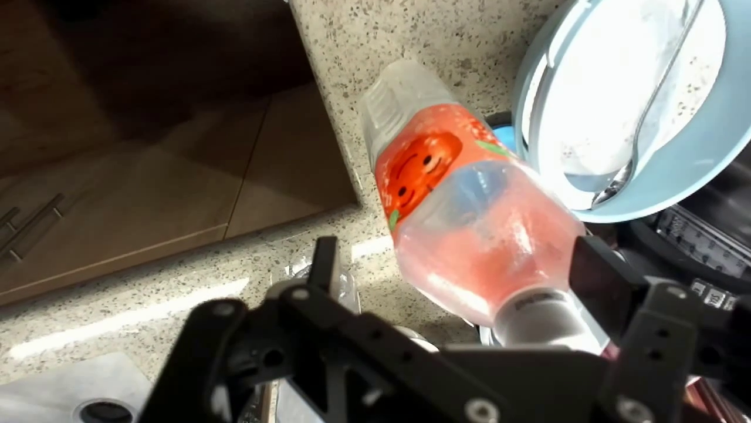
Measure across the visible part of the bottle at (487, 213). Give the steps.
Actual span ≈ 7.7 cm
Opposite edges: (415, 286), (531, 170)
Apparent span = √((531 - 415)² + (286 - 170)²) = 164 px
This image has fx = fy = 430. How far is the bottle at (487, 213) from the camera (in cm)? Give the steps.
Distance from the camera = focal length · actual span / apparent span = 430 · 7.7 / 164 = 20.2 cm
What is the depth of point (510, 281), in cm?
18.2
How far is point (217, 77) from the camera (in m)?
1.18
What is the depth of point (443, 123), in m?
0.24
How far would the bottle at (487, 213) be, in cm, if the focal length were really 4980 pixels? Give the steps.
Distance from the camera = focal length · actual span / apparent span = 4980 · 7.7 / 164 = 233.8 cm
